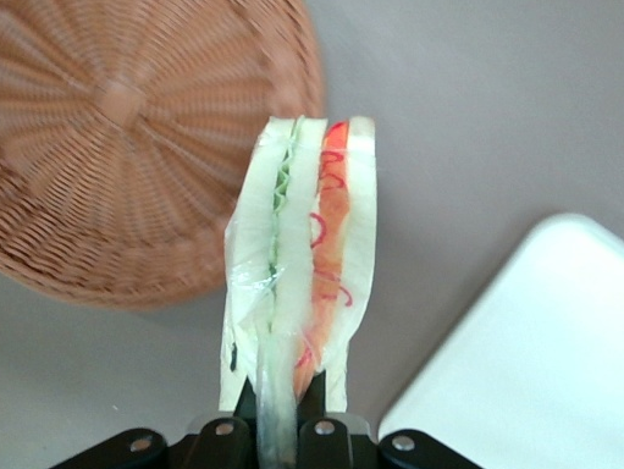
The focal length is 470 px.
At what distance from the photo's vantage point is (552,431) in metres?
0.414

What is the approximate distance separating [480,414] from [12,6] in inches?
19.28

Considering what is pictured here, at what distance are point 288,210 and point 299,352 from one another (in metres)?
0.049

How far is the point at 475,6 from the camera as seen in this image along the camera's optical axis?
0.335 metres

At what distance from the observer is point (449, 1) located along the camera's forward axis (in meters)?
0.335

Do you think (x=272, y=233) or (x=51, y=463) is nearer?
(x=272, y=233)

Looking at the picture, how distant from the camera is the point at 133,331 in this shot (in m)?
0.419

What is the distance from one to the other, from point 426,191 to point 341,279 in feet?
0.776

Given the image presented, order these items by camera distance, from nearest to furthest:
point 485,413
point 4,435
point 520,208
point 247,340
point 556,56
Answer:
point 247,340
point 556,56
point 520,208
point 485,413
point 4,435

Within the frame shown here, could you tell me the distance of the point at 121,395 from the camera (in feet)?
1.433

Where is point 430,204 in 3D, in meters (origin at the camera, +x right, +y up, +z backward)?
(0.094, 0.024, -0.373)

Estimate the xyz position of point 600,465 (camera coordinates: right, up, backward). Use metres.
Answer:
(0.262, -0.211, -0.419)

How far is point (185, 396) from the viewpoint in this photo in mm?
433

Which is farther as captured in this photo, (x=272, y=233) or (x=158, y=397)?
(x=158, y=397)

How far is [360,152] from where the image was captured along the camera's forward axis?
0.186 metres

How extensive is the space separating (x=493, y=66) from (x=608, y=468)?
0.371 metres

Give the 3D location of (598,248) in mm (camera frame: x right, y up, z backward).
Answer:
(229, -11, -370)

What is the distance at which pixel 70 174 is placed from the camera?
0.368m

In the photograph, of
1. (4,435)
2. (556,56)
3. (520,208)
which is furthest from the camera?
(4,435)

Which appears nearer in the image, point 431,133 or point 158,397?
point 431,133

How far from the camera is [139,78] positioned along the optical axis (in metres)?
0.351

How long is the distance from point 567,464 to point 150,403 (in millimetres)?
386

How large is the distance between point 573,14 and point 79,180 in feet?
1.260
